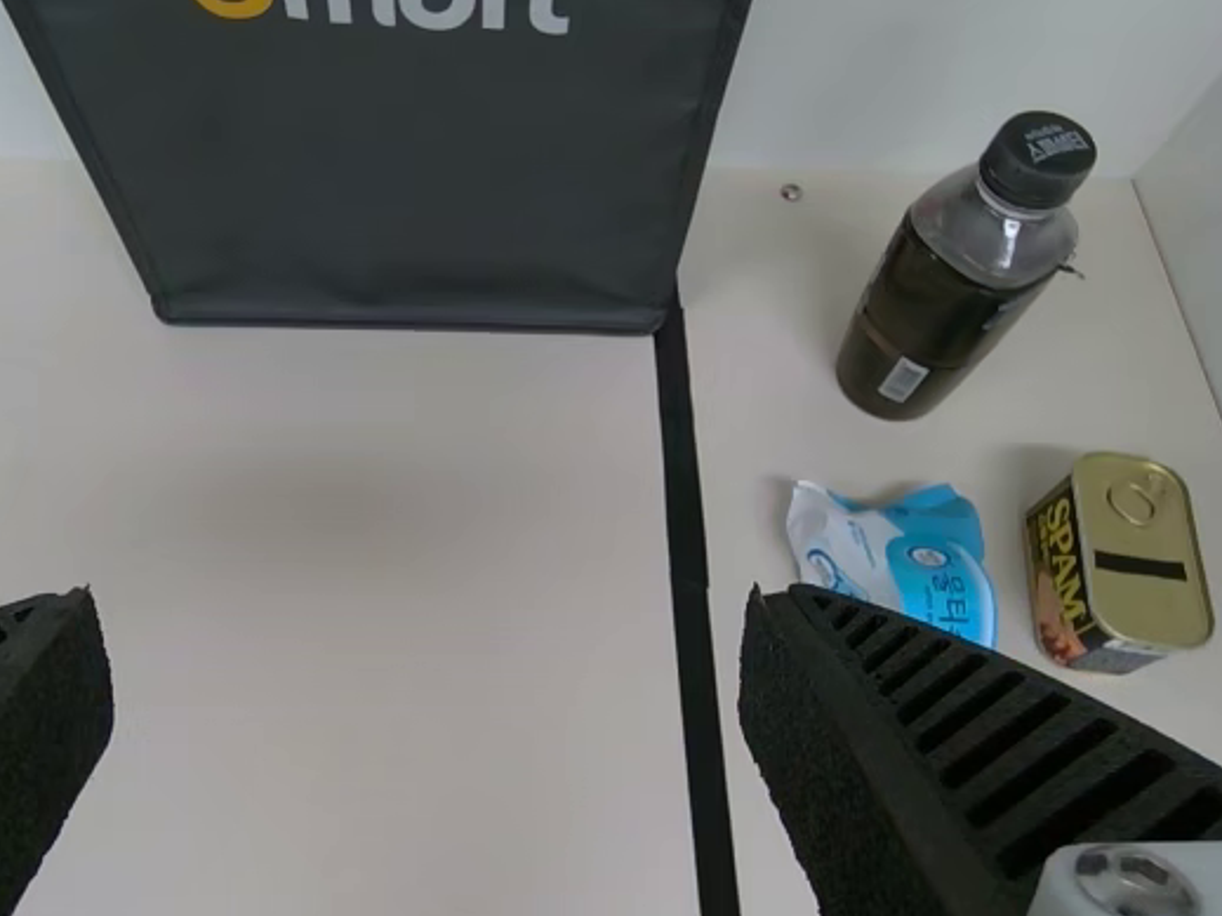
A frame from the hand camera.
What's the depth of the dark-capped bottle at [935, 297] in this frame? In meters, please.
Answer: 0.426
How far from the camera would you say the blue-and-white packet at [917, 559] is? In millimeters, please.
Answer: 412
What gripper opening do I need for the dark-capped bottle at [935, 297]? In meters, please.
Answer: 0.073
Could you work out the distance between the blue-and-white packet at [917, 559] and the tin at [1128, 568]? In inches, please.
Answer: 4.3
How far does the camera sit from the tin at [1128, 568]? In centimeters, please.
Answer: 42.7
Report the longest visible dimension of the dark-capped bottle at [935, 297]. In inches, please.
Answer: 6.6
